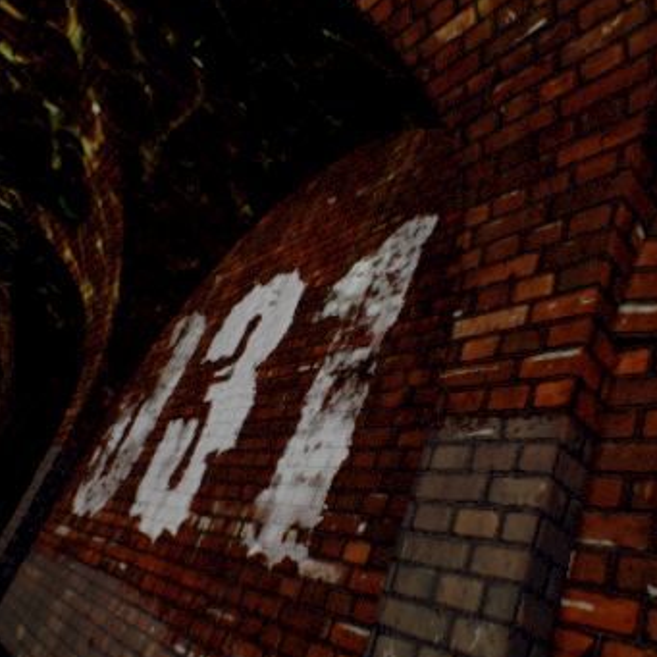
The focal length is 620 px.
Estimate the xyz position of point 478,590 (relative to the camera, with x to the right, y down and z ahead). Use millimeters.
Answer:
(366, 644, 1460)

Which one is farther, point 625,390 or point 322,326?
point 322,326

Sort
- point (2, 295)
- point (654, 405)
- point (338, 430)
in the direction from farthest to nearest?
1. point (2, 295)
2. point (338, 430)
3. point (654, 405)

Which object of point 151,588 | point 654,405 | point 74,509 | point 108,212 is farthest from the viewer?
point 108,212

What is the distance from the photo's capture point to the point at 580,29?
83.2 inches

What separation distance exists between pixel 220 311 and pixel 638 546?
3.97 meters

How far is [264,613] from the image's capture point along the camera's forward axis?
233 cm

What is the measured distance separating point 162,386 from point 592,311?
3919mm

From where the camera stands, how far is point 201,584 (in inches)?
110

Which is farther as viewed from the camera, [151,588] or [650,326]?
[151,588]

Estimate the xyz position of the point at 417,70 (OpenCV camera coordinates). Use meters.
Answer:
(0.37, -1.09, 2.73)

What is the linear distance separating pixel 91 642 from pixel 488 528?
278cm

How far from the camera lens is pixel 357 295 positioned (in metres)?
3.30

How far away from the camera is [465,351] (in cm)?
199

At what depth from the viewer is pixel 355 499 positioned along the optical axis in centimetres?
233

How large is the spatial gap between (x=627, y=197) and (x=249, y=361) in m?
2.57

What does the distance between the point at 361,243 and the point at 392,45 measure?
3.64 feet

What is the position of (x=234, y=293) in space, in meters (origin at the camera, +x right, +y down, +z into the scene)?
(-0.76, -0.26, 4.93)

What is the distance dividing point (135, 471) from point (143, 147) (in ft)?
8.68

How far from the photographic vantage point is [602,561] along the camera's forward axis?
1.38m

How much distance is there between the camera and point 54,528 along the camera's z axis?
501cm

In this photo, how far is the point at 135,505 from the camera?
3959 mm
